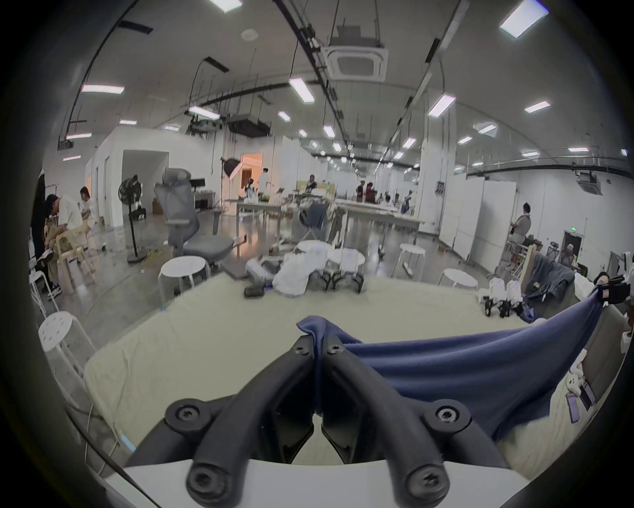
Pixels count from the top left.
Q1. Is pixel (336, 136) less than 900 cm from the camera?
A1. Yes.

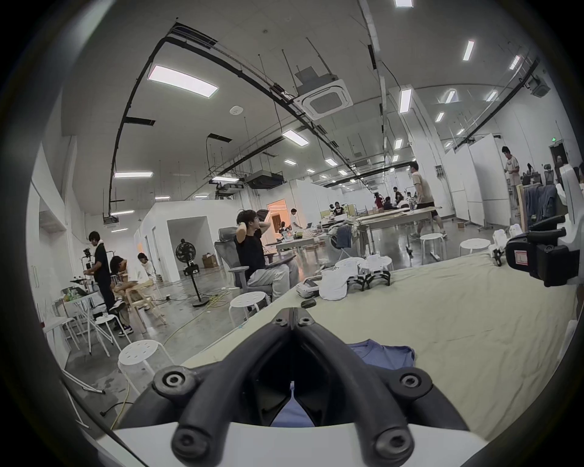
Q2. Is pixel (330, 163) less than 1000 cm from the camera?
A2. Yes.

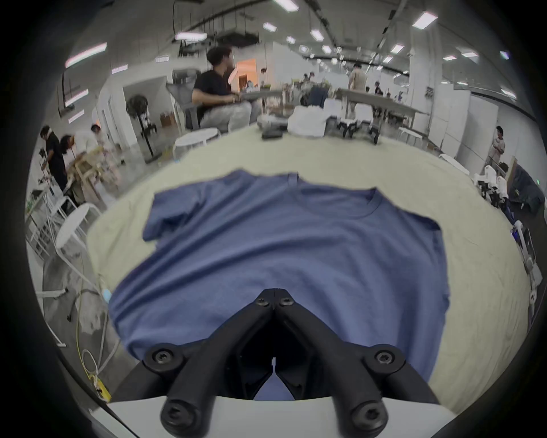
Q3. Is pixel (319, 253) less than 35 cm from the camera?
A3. Yes.

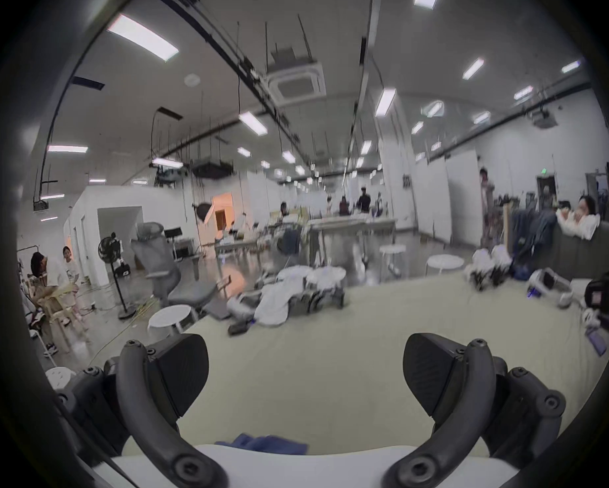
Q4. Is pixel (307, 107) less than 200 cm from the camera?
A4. No.

